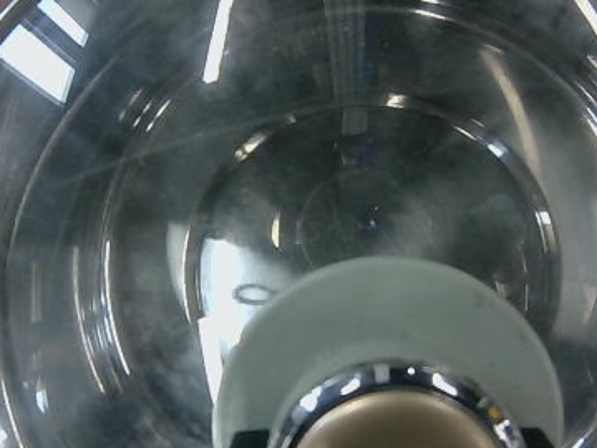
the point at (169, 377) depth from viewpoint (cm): 26.4
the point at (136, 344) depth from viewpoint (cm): 25.8
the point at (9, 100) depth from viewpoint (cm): 19.2
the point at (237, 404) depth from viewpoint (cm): 15.5
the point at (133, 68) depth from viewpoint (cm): 21.5
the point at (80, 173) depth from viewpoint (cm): 22.3
